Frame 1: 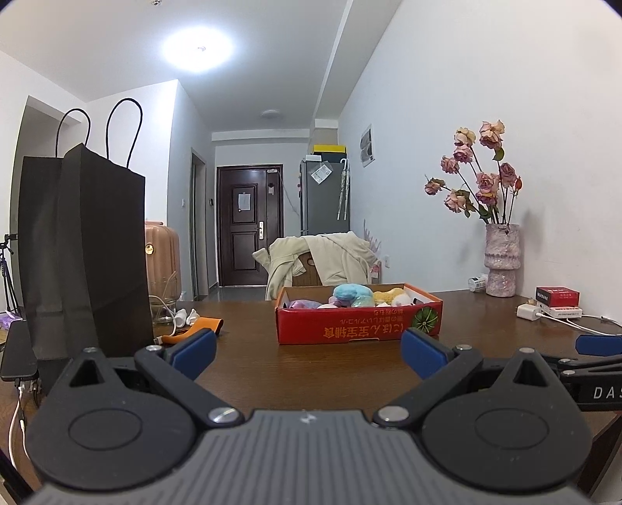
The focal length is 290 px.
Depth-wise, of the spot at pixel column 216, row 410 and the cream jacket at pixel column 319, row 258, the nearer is the spot at pixel column 216, row 410.
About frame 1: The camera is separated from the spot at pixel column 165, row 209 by 2.7 m.
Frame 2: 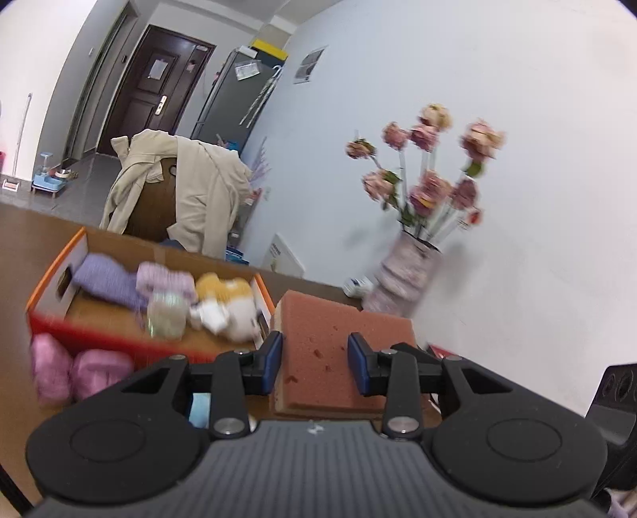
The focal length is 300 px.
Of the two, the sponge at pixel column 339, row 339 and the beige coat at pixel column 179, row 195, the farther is the beige coat.
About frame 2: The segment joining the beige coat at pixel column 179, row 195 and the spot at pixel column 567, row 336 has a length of 1.2 m.
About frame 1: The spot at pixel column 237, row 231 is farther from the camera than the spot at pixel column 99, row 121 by 2.5 m.
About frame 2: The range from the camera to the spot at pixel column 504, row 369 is 0.5 m.
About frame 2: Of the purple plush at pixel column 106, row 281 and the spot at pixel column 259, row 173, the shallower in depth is the purple plush at pixel column 106, row 281.
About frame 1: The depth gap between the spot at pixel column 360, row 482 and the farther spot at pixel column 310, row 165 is 3.2 m.
